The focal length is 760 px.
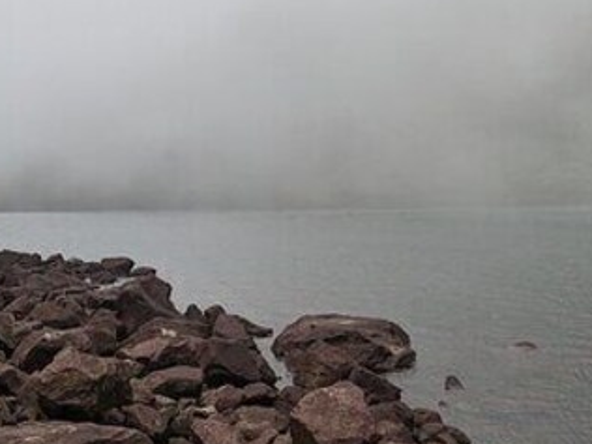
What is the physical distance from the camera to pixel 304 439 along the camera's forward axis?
1476cm

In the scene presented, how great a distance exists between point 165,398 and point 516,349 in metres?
18.0

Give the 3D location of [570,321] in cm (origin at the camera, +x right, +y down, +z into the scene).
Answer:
(1382, 513, 3807)

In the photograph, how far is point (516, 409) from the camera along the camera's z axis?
914 inches

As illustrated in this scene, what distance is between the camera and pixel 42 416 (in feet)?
43.4

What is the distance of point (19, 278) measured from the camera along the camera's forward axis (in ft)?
139

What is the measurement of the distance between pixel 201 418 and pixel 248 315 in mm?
25520

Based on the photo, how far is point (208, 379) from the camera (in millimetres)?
21250

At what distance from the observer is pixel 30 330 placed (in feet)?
73.0

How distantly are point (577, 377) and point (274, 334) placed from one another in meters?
14.5

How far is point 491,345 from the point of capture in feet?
108

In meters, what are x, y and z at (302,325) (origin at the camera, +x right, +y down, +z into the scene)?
(0.28, 4.60, 32.84)

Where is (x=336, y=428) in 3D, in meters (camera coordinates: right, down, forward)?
(0.80, 4.13, 14.75)

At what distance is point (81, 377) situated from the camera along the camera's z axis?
1328cm

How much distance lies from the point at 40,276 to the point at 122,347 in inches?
923

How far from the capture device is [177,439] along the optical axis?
1445 centimetres
